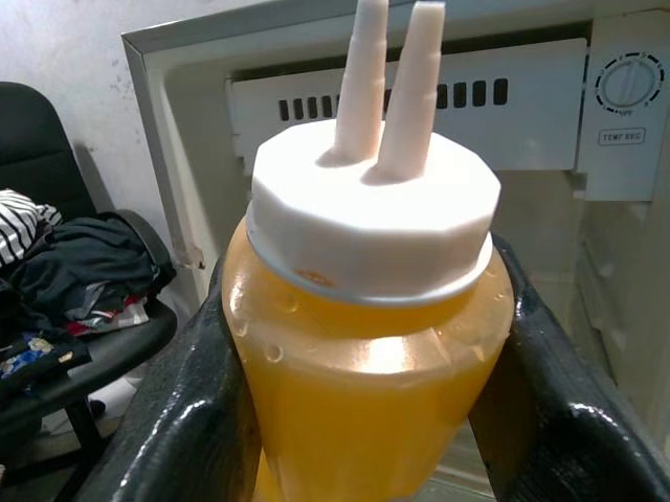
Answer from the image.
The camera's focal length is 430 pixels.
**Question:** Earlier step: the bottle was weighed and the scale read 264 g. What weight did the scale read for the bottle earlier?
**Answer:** The scale read 264 g.

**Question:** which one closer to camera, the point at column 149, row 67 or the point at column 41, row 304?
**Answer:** the point at column 149, row 67

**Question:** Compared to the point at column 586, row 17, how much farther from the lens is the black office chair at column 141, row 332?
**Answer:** 25.1 in

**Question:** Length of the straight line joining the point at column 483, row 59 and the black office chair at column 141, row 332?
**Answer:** 34.0 in

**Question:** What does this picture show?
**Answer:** A gripper is holding a squeeze bottle in front of an open refrigerator, with a chair piled with clothes off to the left.

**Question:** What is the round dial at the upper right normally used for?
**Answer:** Adjusting the temperature

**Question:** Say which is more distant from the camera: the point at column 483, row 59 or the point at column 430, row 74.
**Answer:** the point at column 483, row 59

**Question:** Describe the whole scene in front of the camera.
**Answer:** A squeeze bottle with a white two-nozzle cap and yellow-orange contents is held between two black gripper fingers. Behind it is the open, mostly empty-looking interior of a white refrigerator with a control dial. To the left, a black chair with clothes piled on it stands near a pale wall.

